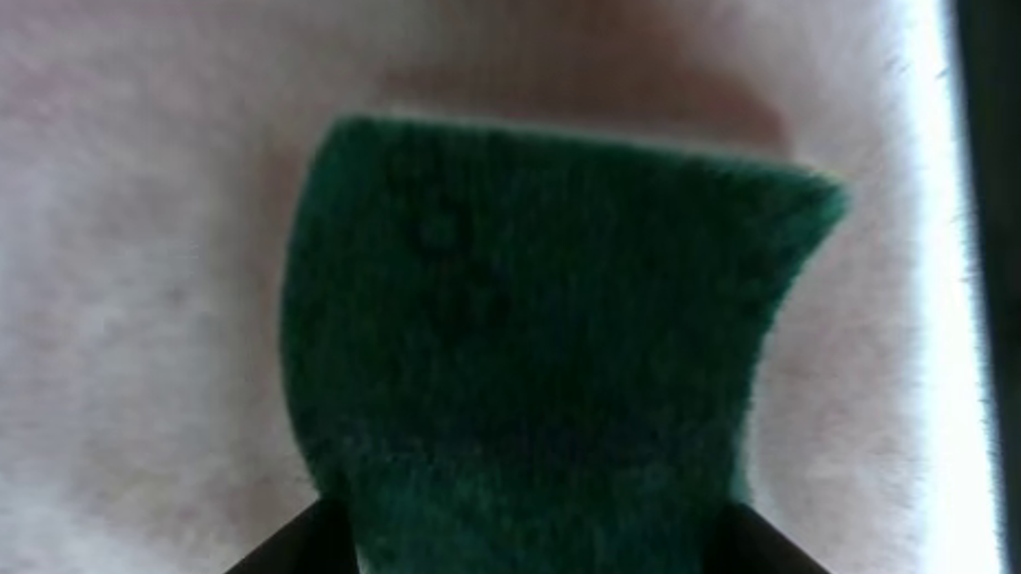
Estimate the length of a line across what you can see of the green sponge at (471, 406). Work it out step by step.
True size: about 5.9 cm
Opposite edges: (288, 386), (737, 436)
Apparent size = sqrt((737 - 288)^2 + (436 - 386)^2) = 452 px
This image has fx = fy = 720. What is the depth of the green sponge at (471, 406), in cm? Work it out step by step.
Distance = focal length * true size / apparent size = 720 * 5.9 / 452 = 9.4 cm
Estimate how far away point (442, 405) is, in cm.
9.0
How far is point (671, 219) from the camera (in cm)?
8.9
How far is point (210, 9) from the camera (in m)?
0.10
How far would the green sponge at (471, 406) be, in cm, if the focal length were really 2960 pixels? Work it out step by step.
Distance = focal length * true size / apparent size = 2960 * 5.9 / 452 = 38.6 cm
